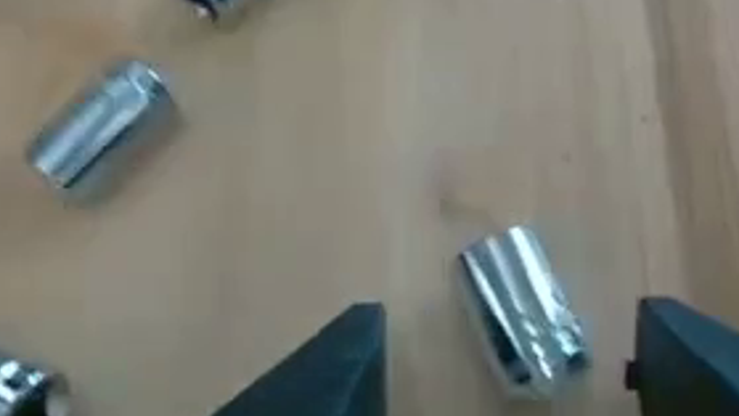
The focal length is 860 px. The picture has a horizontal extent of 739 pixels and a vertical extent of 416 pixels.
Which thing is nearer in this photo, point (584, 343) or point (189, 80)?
point (584, 343)

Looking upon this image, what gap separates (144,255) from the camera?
5.19 inches

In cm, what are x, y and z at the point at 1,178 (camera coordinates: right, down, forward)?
(-5.6, -0.5, 13.8)

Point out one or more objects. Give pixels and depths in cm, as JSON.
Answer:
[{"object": "short silvery socket", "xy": [520, 311], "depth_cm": 11.9}]

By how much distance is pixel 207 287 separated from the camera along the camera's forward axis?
5.10 inches

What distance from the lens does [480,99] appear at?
5.42 inches

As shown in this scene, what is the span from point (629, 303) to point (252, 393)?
0.066 metres

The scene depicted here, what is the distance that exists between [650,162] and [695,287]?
0.82 inches

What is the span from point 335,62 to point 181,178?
0.031m

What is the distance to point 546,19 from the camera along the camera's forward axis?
0.142 metres

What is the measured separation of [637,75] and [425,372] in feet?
0.195

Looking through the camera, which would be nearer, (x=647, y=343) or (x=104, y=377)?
(x=647, y=343)

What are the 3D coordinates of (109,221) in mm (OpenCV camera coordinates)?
(-38, 2, 134)

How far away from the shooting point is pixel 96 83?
136 millimetres

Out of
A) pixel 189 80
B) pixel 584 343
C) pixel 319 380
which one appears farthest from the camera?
pixel 189 80

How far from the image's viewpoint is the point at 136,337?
0.128 meters

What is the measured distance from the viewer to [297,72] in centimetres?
14.1

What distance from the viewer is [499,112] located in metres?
0.137
